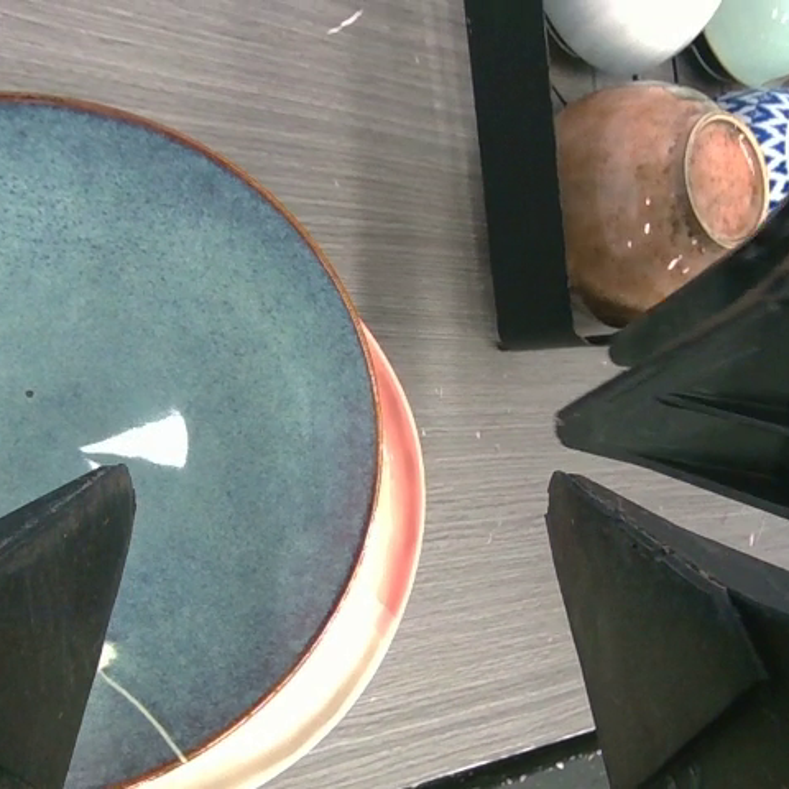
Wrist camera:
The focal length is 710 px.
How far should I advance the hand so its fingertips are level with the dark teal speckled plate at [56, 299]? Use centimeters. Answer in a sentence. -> The along-axis distance from the fingertips to the dark teal speckled plate at [56, 299] works out to 8.8 cm.
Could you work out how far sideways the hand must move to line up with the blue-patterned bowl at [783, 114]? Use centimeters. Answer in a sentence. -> Centering the tool tip on the blue-patterned bowl at [783, 114] calls for a sideways translation of 25.1 cm right.
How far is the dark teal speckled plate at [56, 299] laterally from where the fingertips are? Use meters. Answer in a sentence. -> Measured sideways from the fingers, the position of the dark teal speckled plate at [56, 299] is 0.091 m left.
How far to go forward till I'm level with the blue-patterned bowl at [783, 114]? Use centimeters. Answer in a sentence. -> The blue-patterned bowl at [783, 114] lies ahead of the gripper tips, along the gripper axis, by 29.8 cm.
